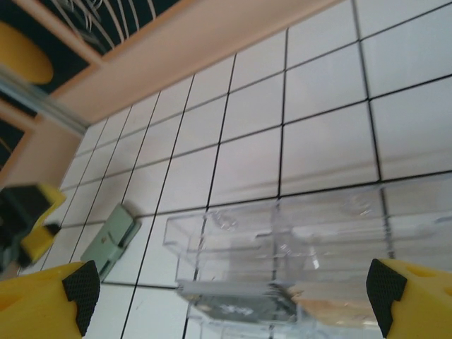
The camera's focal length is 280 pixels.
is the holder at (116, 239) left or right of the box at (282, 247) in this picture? left
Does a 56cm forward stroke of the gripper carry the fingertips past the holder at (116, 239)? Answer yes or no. Yes.
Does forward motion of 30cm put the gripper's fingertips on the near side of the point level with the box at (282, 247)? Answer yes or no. No.
